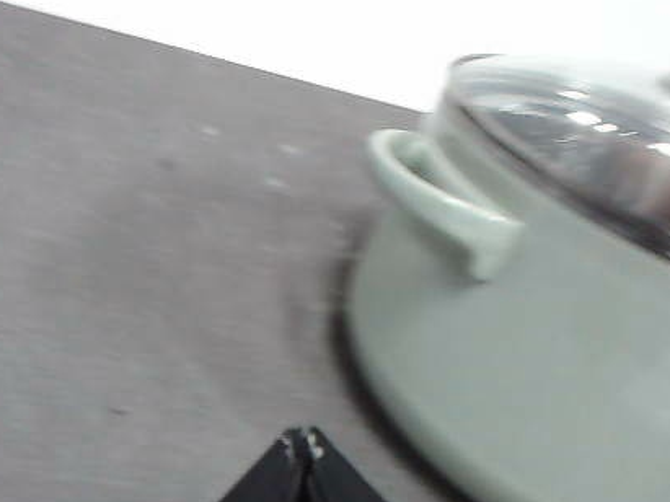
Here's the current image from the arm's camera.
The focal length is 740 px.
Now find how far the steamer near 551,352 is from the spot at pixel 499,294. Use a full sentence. The segment joining the spot at pixel 499,294 and the steamer near 551,352 has a length of 0.027 m.
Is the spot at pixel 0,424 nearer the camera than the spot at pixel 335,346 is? yes
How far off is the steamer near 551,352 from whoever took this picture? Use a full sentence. From the lens, the steamer near 551,352 is about 0.254 m away.
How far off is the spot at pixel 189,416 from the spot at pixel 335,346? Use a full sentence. The distance separating the spot at pixel 335,346 and the spot at pixel 189,416 is roughly 0.100 m.
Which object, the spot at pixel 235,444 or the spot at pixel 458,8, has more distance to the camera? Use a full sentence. Of the spot at pixel 235,444 and the spot at pixel 458,8, the camera is farther from the spot at pixel 458,8.
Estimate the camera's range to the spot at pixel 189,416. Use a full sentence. The depth at the spot at pixel 189,416 is 0.303 m.
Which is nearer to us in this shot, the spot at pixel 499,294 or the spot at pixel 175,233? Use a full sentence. Between the spot at pixel 499,294 and the spot at pixel 175,233, the lens is nearest to the spot at pixel 499,294.
